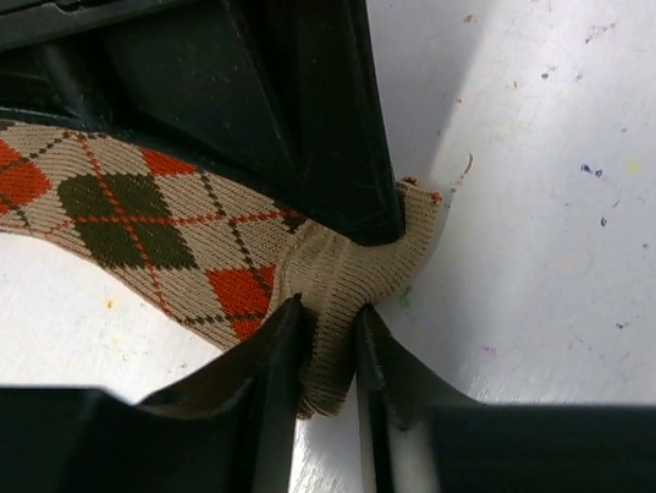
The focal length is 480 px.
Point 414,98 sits 15.9 centimeters from the camera.
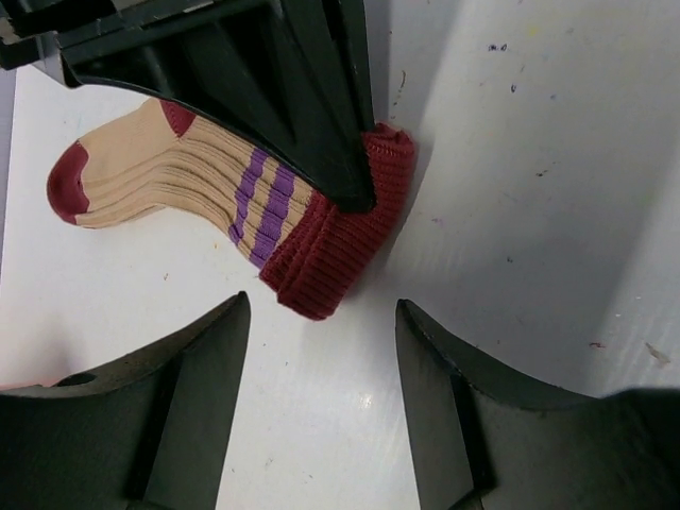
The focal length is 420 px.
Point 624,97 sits 12.0 centimeters from the camera.
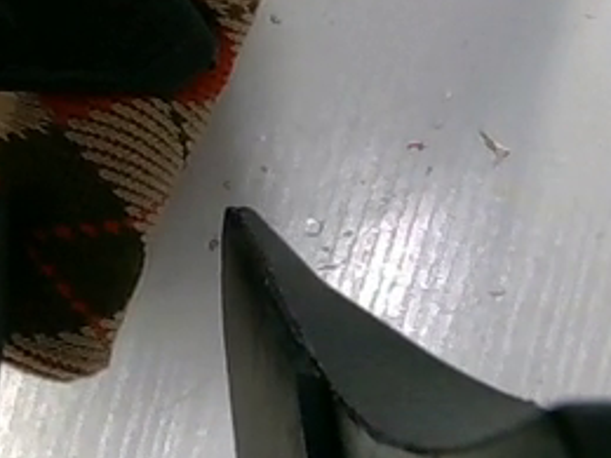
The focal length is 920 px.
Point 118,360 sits 18.5 centimeters from the camera.
